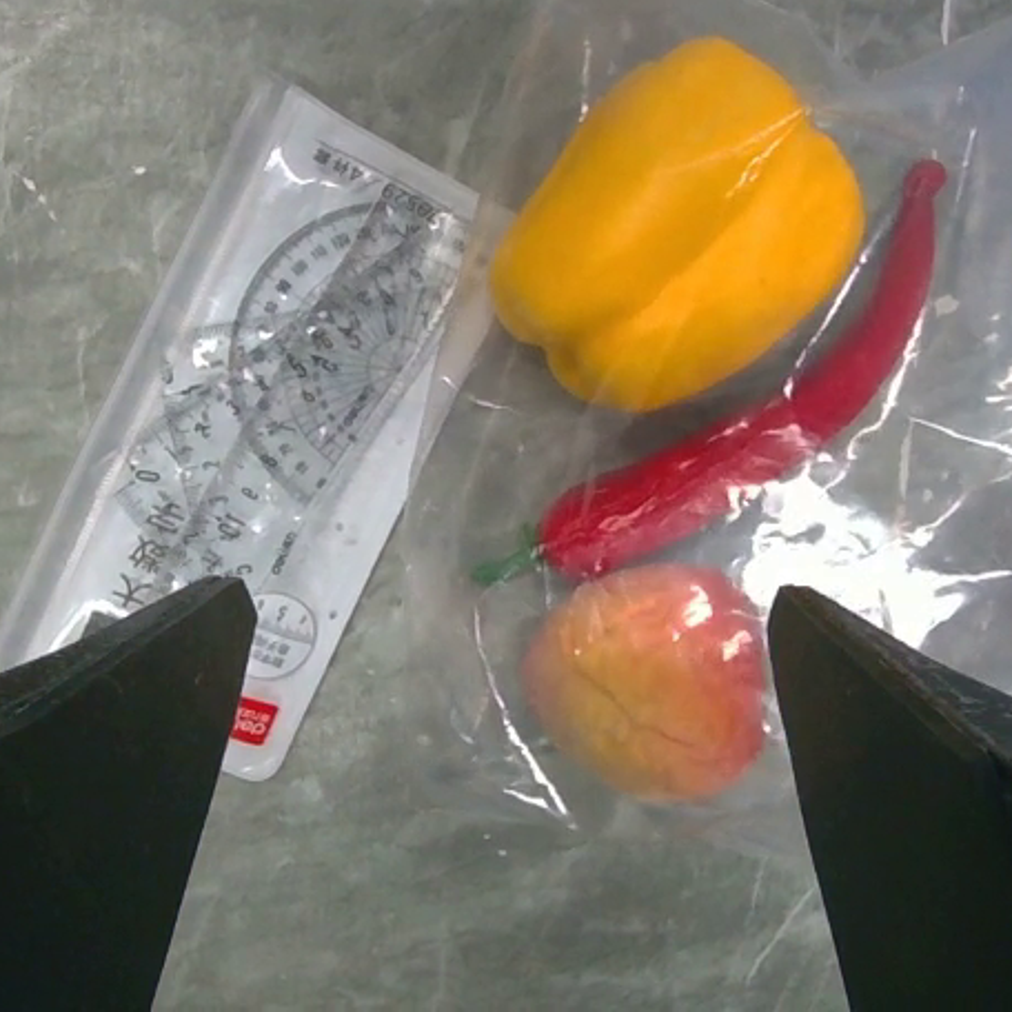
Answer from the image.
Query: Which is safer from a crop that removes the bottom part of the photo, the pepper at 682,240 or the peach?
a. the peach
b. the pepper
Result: b
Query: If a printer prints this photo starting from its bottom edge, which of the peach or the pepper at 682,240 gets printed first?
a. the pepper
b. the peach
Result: b
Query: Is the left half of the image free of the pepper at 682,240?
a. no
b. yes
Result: b
